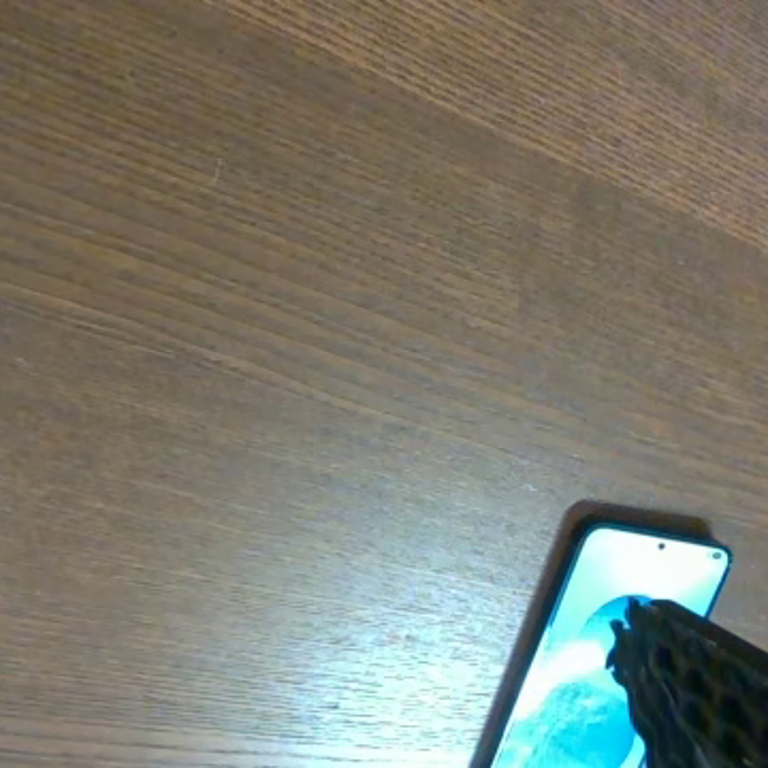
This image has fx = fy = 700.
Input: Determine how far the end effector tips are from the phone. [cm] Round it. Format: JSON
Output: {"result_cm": 26}
